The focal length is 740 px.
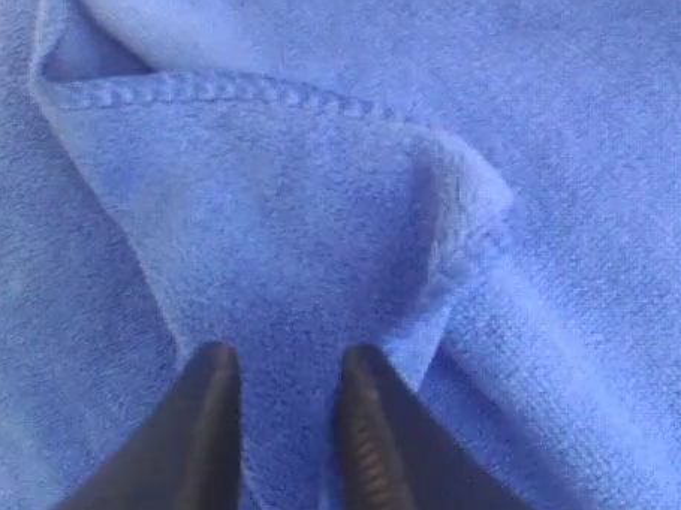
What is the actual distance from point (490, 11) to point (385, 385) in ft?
0.272

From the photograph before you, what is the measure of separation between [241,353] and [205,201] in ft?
0.091

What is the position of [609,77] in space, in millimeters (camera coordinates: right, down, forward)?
(50, -33, 139)

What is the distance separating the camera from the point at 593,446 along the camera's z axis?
0.124 meters

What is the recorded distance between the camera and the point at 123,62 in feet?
0.513

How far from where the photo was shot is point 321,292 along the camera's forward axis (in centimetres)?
12.8

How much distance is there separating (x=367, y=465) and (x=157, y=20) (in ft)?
0.352

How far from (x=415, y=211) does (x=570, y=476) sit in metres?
0.049

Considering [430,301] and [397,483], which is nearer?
[397,483]

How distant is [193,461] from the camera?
8.2 centimetres

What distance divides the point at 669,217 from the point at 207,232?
8.1 cm

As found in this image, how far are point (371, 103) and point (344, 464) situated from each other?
6.3cm

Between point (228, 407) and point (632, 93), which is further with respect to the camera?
point (632, 93)

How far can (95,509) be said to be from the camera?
72 mm

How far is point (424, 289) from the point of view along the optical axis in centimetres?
12.3

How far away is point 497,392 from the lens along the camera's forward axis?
4.89 inches

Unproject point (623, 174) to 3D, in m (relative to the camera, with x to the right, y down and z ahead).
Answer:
(0.050, -0.015, 0.137)

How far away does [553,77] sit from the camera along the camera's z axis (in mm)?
142

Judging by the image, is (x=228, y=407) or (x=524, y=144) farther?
(x=524, y=144)

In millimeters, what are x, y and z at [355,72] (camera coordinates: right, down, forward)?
(3, -37, 149)

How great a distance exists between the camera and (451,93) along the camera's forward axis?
0.475ft
